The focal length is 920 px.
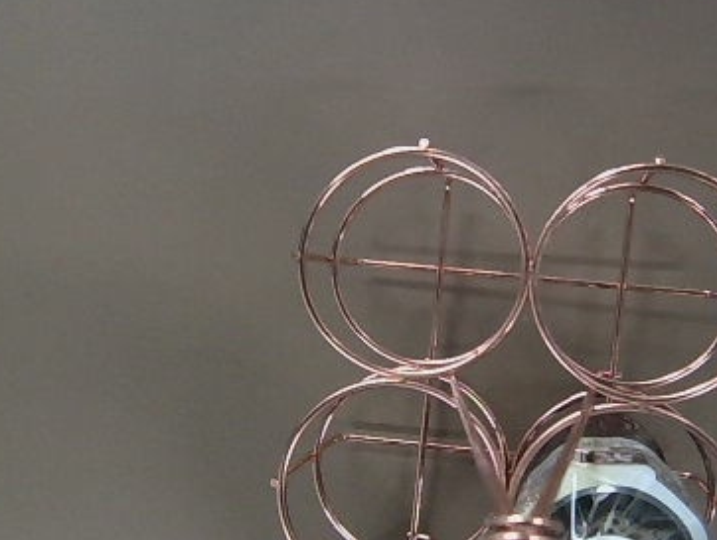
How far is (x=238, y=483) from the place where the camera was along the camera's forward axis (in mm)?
471

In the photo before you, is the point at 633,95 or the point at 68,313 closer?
the point at 633,95

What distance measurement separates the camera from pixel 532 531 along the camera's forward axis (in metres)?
0.273

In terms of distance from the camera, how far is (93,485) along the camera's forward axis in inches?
18.96

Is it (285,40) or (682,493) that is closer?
(682,493)

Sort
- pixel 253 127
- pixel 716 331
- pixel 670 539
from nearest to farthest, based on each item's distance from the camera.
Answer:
pixel 670 539, pixel 716 331, pixel 253 127

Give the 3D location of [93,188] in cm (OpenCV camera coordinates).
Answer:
(-13.7, -4.2, 49.2)

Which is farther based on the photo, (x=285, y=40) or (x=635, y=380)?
(x=285, y=40)

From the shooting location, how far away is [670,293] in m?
0.446

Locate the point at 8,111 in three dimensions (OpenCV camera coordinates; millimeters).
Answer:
(-183, -82, 501)

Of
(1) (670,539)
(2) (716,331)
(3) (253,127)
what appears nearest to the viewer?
(1) (670,539)

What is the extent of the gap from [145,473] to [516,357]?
201mm

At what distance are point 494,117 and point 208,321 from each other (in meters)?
0.179

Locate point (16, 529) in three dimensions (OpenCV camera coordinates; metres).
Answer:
(-0.179, 0.136, 0.486)

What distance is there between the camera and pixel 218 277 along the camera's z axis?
0.480 m

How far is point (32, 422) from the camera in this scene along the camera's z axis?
488 millimetres

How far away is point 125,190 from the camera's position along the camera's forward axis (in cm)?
49.0

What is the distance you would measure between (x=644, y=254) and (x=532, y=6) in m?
0.136

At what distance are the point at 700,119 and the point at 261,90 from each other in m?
0.221

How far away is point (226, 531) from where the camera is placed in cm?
47.0

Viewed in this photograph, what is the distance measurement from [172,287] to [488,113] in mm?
185

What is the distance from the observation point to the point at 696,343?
443mm

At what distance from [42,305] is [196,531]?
5.61 inches
